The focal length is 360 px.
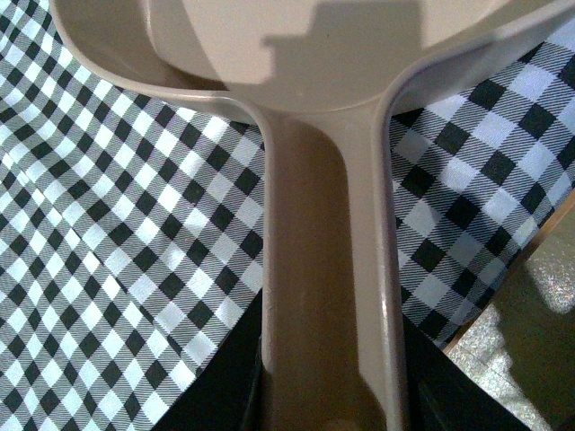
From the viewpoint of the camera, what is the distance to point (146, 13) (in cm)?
17.9

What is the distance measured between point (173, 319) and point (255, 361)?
0.108 m

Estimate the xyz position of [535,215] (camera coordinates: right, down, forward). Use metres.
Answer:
(0.098, -0.002, 0.139)

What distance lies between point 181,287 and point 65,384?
9.1cm

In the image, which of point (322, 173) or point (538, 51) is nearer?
point (322, 173)

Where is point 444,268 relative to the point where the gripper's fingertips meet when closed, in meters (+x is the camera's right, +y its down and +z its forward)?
(0.052, -0.003, 0.037)

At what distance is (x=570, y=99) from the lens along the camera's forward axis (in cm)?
12.6

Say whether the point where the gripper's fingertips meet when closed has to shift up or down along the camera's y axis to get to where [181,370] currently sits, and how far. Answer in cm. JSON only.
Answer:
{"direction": "down", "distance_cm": 4.8}

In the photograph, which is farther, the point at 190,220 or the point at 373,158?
the point at 190,220

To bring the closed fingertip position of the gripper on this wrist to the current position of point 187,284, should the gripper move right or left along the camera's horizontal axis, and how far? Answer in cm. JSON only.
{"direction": "left", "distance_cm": 5.6}

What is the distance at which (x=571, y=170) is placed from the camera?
5.42 inches

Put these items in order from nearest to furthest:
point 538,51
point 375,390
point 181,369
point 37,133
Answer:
point 375,390 → point 538,51 → point 181,369 → point 37,133

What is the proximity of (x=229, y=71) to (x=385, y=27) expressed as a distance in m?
0.071

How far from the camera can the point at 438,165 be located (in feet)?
0.451

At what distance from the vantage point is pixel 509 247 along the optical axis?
0.463 feet

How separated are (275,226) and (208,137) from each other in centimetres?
10.9

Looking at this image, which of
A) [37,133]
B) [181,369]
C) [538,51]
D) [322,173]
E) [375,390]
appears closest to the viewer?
[375,390]

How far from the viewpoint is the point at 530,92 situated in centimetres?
12.8

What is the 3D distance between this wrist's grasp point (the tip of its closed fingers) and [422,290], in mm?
59

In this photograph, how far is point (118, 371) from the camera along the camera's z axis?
0.179 m

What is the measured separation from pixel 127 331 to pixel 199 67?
13.5 cm

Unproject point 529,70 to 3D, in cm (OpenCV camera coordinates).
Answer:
(8.8, -5.4, 12.9)

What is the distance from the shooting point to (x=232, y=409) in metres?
0.060

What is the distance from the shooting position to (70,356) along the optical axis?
0.627 ft

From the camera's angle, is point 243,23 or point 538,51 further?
point 243,23

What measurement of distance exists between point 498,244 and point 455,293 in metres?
0.025

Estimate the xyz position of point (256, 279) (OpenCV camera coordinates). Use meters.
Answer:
(-0.013, 0.026, 0.157)
